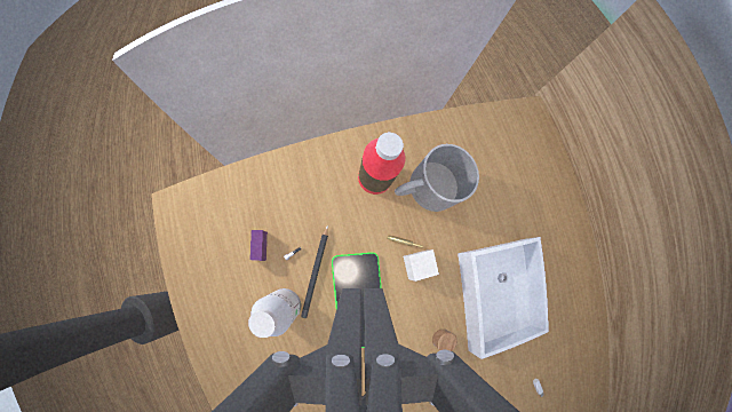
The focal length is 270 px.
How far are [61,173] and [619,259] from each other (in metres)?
3.005

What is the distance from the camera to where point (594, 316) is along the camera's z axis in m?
0.429

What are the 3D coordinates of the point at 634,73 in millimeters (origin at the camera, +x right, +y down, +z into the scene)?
(463, -228, 261)

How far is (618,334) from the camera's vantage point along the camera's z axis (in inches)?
15.45

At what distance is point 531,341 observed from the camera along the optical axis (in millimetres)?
408

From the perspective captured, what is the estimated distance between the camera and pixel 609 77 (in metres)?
0.318

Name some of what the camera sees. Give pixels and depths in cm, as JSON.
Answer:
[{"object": "block", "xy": [259, 245], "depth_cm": 37.3}, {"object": "plug", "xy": [403, 240], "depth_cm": 41.3}, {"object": "bolt", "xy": [292, 253], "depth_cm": 39.4}, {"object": "cube", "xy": [421, 264], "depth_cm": 38.0}, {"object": "bottle", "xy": [275, 313], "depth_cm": 27.8}, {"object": "mug", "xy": [444, 177], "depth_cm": 44.4}]

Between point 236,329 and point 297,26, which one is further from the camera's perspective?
point 297,26

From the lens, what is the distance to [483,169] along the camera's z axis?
0.460 m

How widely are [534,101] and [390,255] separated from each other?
484 mm

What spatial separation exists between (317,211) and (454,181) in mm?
234

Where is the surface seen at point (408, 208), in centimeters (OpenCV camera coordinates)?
(6.9, 0.5, 43.2)

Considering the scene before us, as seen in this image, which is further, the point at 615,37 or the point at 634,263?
the point at 634,263

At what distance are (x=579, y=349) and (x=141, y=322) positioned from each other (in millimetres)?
872

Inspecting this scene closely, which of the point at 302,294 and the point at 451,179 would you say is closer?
the point at 302,294

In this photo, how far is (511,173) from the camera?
466 millimetres

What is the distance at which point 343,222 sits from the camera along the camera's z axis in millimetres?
418

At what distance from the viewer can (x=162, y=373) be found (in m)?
1.006
